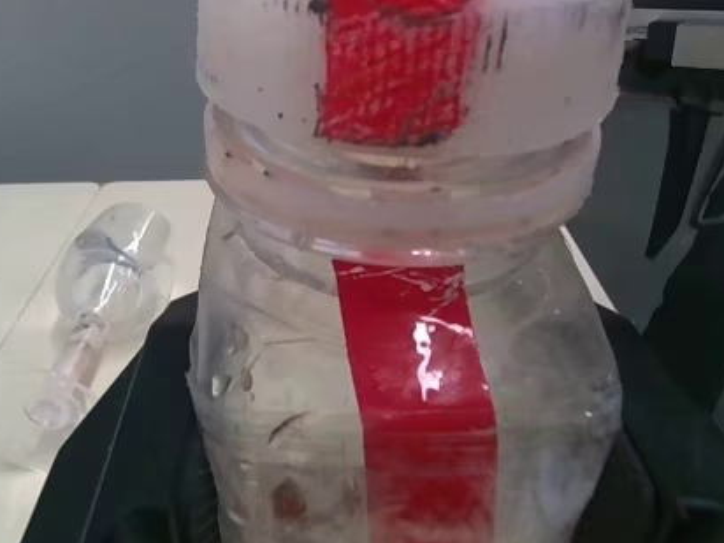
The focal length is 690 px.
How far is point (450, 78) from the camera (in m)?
0.06
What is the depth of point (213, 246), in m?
0.07
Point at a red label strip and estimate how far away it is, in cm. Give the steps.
Pixel: (426, 405)
Endpoints: (366, 463), (495, 449)
Span in pixels = sqrt((495 - 366)^2 + (463 - 449)^2) = 130 px
Actual span: about 1.1 cm
Distance = focal length * actual span / span in pixels = 690 * 1.1 / 130 = 5.8 cm
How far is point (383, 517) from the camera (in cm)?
6.4
